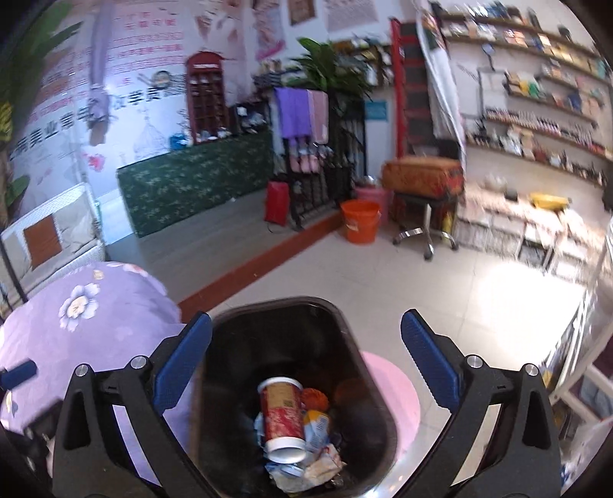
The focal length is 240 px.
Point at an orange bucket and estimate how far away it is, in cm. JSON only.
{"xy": [363, 215], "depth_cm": 161.3}
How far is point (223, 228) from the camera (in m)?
1.911
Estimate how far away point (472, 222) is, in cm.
142.1
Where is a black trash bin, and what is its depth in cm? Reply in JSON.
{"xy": [299, 338], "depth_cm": 38.5}
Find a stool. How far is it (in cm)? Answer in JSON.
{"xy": [426, 201], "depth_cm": 130.6}
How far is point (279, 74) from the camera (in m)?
2.272
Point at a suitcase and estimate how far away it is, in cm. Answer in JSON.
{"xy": [416, 175], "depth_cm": 130.5}
